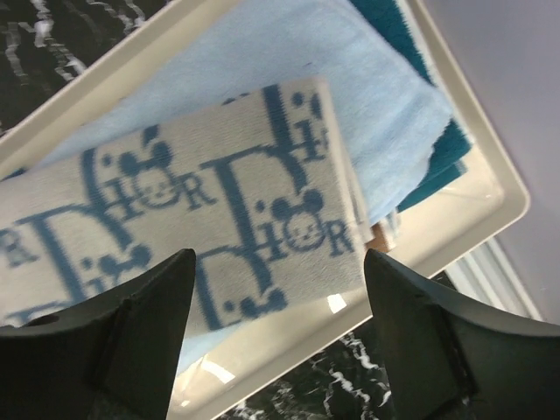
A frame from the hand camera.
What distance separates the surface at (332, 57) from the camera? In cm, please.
20.8 centimetres, roughly.
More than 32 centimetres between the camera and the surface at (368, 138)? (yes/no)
No.
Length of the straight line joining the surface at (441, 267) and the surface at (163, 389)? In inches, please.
About 10.0 inches, straight-line.
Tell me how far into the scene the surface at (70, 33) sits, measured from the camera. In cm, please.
The surface at (70, 33) sits about 28.3 centimetres away.
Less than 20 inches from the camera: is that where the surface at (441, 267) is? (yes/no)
Yes.
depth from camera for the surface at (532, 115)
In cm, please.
I'd say 22.7 centimetres.
